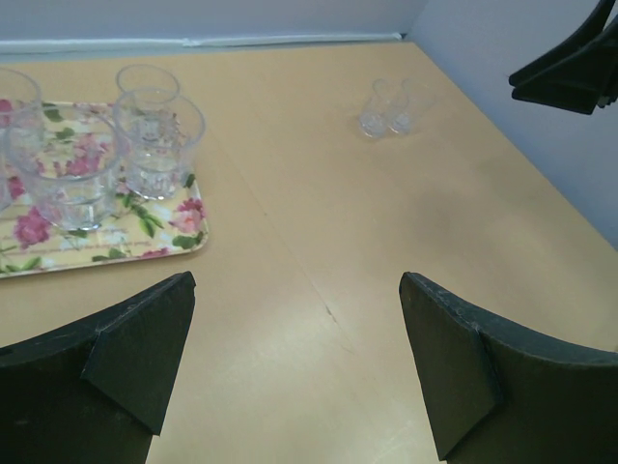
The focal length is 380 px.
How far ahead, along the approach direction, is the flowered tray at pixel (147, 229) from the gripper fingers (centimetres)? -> 17 cm.
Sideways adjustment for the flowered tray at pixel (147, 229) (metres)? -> For the flowered tray at pixel (147, 229): 0.16 m to the left.
